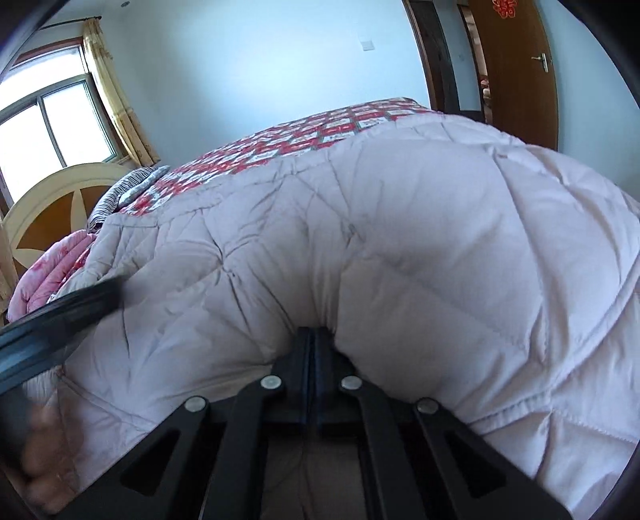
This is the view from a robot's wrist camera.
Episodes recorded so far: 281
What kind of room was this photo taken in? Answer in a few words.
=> A bedroom
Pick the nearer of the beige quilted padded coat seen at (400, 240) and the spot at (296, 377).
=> the spot at (296, 377)
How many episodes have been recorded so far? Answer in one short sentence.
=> 281 episodes have been recorded so far.
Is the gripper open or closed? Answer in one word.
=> Open
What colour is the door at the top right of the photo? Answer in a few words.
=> Brown
